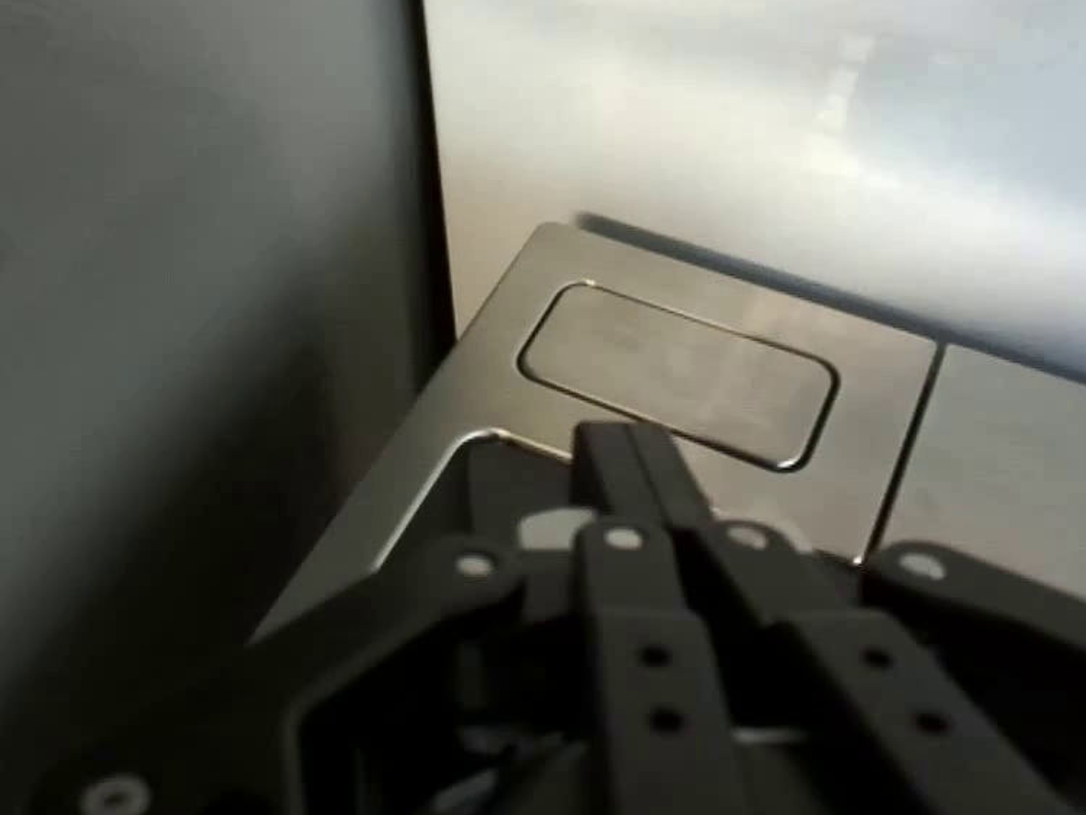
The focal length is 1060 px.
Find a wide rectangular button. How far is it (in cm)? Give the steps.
Location: (679, 376)
Opposite edges: (543, 320), (820, 424)
Apparent span = √((820 − 543)² + (424 − 320)²) = 296 px
Actual span ≈ 6.4 cm
Distance = focal length × actual span / apparent span = 1060 × 6.4 / 296 = 22.9 cm
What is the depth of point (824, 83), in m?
0.216
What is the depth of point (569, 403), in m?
0.231
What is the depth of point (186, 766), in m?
0.089
